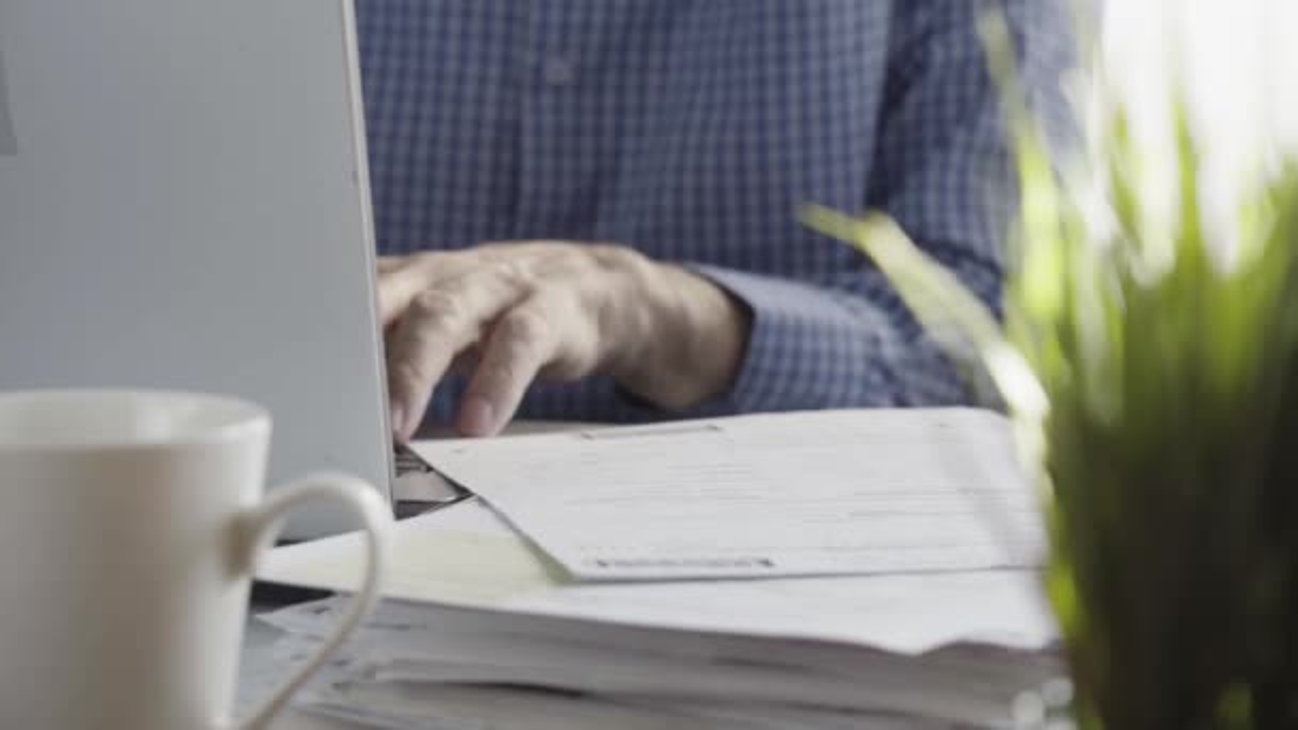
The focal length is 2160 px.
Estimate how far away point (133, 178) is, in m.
0.853
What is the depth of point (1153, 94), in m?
0.602
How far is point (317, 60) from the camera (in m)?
0.848
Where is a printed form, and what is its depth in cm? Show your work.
Position in the image: (763, 494)
Edges: (413, 447), (1036, 502)
Size in pixels = √((1036 − 413)² + (502 − 447)²) = 625 px
Actual size ≈ 25.0 cm
Depth = focal length × actual size / size in pixels = 2160 × 25.0 / 625 = 86.4 cm
